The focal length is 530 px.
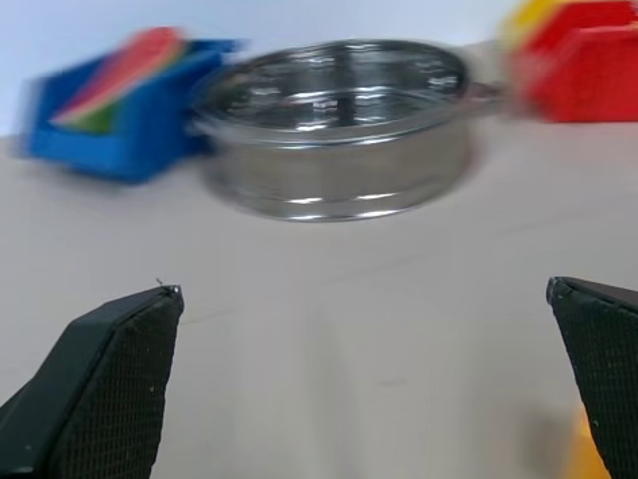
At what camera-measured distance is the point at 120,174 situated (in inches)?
16.38

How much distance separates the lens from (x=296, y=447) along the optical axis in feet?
0.715

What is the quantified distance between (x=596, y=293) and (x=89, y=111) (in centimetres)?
43.7

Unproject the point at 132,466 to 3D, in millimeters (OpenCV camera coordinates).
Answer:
(-27, 33, 74)

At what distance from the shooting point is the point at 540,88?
44.8cm

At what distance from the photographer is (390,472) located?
0.667ft

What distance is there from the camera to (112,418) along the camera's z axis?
0.225 ft

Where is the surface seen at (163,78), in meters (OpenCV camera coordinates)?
(-0.120, -0.125, 0.421)

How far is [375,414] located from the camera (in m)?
0.228

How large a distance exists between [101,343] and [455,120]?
1.109ft

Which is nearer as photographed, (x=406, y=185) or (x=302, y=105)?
(x=406, y=185)

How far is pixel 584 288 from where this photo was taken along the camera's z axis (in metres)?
0.092

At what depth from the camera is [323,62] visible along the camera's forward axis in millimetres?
484

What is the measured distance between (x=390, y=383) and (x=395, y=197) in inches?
5.90

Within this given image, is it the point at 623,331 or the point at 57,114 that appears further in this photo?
the point at 57,114

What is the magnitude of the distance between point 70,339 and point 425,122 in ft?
1.013

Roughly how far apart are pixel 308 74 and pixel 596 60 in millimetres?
236

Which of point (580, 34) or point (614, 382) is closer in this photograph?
point (614, 382)

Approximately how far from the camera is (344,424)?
0.226 meters

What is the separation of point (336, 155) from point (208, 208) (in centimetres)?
12.8

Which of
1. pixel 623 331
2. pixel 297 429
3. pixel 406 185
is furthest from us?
pixel 406 185

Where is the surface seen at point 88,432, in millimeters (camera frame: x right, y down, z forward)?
(-28, 23, 62)

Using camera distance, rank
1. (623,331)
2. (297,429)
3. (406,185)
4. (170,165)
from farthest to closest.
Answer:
1. (170,165)
2. (406,185)
3. (297,429)
4. (623,331)
